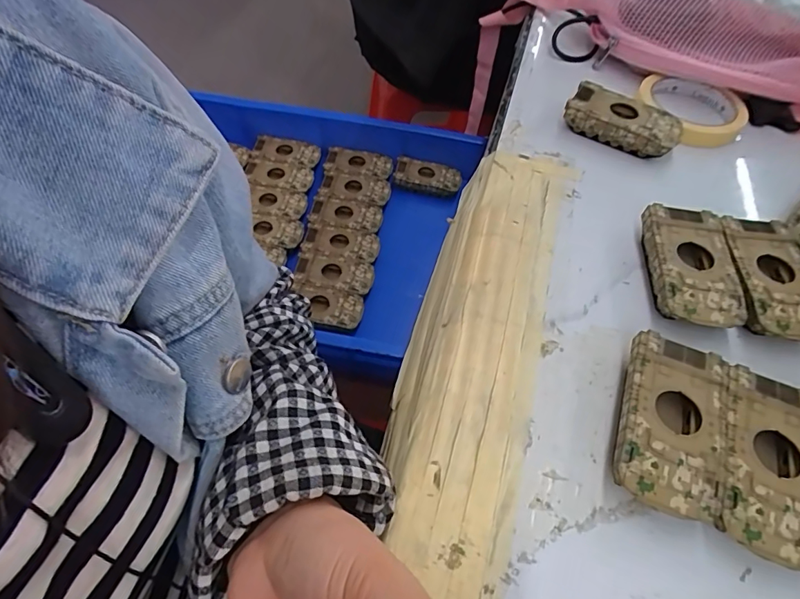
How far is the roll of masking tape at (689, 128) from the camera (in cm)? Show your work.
Endpoints: (636, 96), (748, 121)
True size: about 10.8 cm
Size in pixels = sqrt((748 - 636)^2 + (121 - 96)^2) = 115 px
Focal length: about 470 px
Depth = focal length * true size / size in pixels = 470 * 10.8 / 115 = 44.1 cm
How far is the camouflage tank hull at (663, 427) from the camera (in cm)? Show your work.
Endpoints: (688, 346), (665, 512)
True size: about 9.2 cm
Size in pixels = sqrt((688 - 665)^2 + (512 - 346)^2) = 168 px
Depth = focal length * true size / size in pixels = 470 * 9.2 / 168 = 25.7 cm
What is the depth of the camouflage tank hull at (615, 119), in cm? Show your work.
Endpoints: (567, 100), (678, 143)
True size: about 10.5 cm
Size in pixels = sqrt((678 - 567)^2 + (143 - 100)^2) = 119 px
Depth = focal length * true size / size in pixels = 470 * 10.5 / 119 = 41.5 cm
